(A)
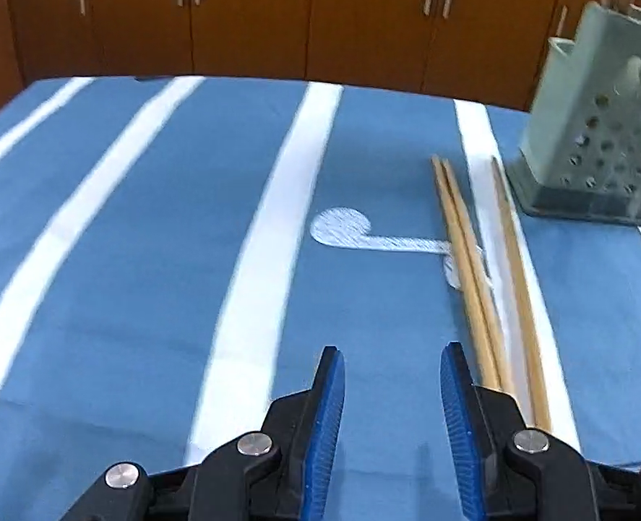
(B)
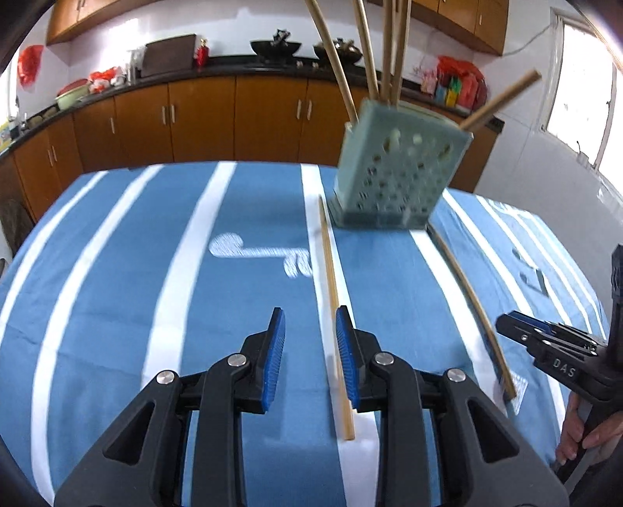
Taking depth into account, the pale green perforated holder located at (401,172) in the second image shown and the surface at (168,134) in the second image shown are 1366 millimetres apart.
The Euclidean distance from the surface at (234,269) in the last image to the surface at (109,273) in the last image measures 133 millimetres.
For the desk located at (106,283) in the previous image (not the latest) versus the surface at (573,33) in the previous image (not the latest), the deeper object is the surface at (573,33) in the previous image (not the latest).
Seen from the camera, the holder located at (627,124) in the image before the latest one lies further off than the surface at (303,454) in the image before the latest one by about 132 millimetres.
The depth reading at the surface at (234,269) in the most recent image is 204 millimetres.
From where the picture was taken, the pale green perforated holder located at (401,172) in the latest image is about 225 millimetres away.
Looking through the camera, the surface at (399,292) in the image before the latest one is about 217 millimetres away.
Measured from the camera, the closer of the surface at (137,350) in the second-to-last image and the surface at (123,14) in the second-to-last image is the surface at (137,350) in the second-to-last image.
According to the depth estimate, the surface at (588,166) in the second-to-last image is 235 millimetres from the camera.
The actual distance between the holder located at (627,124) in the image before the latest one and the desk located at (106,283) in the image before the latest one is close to 304 millimetres.
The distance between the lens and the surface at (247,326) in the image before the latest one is 200 millimetres.
